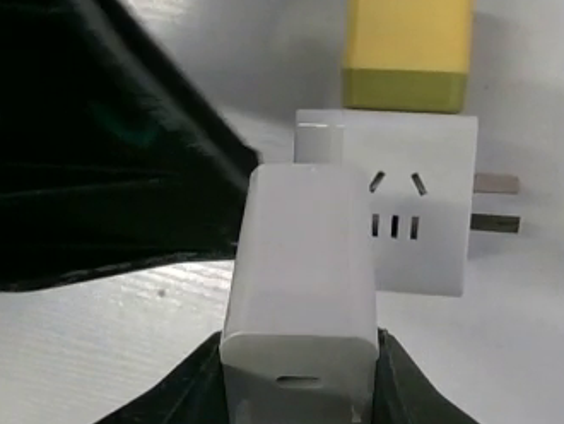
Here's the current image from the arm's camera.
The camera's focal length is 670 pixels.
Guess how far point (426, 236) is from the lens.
approximately 21.4 cm
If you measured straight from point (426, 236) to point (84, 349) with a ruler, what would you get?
approximately 17.5 cm
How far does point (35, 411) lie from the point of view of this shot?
approximately 31.8 cm
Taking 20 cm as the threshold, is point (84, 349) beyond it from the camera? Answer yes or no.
yes
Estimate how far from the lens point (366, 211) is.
approximately 14.9 cm
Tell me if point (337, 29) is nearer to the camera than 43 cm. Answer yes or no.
yes
